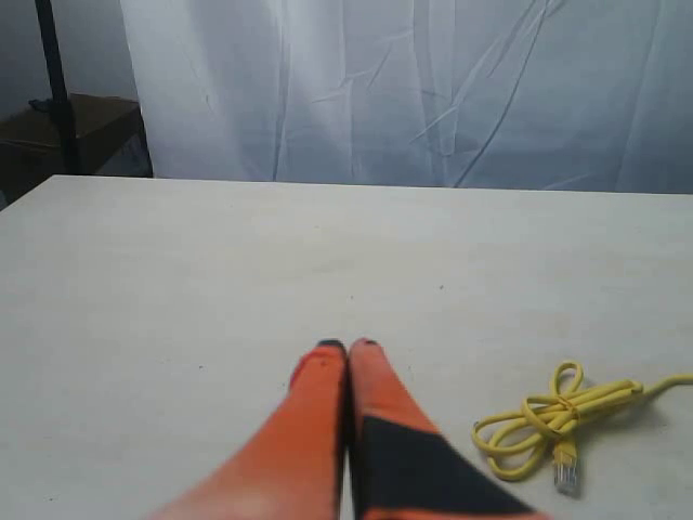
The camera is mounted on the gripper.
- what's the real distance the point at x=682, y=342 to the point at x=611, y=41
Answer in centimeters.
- Measured point to point, the point at x=682, y=342 and the point at x=611, y=41 are 48.3 cm apart.
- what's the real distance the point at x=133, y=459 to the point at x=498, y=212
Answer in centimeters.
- Measured point to point, the point at x=133, y=459 and the point at x=498, y=212 are 46.4 cm apart.
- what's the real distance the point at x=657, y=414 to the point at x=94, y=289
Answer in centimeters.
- Measured point to point, the point at x=657, y=414 and the point at x=94, y=289 are 45.9 cm apart.
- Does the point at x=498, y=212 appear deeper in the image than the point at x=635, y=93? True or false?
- false
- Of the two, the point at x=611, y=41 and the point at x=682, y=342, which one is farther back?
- Out of the point at x=611, y=41 and the point at x=682, y=342, the one further from the camera is the point at x=611, y=41.
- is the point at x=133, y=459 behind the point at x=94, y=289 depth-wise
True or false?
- false
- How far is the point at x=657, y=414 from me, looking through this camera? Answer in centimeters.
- From where the picture was taken, the point at x=657, y=414 is about 36.3 cm away.
